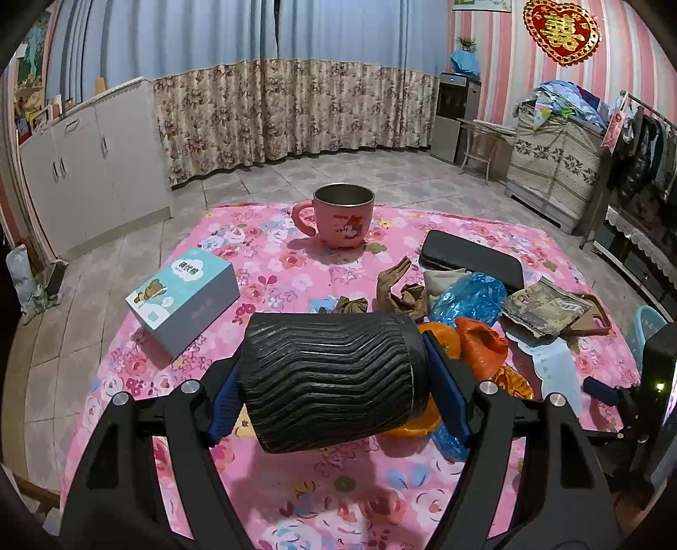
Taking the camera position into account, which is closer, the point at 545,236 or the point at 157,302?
the point at 157,302

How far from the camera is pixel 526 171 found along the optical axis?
164.6cm

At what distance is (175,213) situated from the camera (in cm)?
145.0

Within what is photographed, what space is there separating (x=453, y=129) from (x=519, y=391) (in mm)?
2848

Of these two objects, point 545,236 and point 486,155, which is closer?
point 545,236

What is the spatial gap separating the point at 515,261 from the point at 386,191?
1.487 metres

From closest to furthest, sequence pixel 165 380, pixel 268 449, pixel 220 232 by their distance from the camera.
1. pixel 268 449
2. pixel 165 380
3. pixel 220 232

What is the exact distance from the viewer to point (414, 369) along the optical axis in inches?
3.53

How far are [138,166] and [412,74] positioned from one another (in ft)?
8.654

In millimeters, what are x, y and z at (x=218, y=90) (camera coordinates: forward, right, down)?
(1518, -930, -1384)

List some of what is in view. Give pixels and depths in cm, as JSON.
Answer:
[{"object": "light blue box", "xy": [183, 296], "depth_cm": 21.2}, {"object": "pink mug", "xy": [338, 220], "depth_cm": 31.3}, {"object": "black flat case", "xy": [470, 260], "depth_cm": 32.0}, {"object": "black ribbed cylinder", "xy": [330, 376], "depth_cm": 8.4}, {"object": "pink floral tabletop", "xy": [271, 250], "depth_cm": 34.9}]

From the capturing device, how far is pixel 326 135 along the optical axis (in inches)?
88.99

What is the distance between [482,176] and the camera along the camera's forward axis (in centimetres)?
222.7

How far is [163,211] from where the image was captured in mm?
1383

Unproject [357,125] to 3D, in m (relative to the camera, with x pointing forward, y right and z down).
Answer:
(2.337, 0.193, -1.431)

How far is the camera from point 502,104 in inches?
74.65

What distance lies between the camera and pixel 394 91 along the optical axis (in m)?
2.206

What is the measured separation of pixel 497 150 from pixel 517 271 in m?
2.550
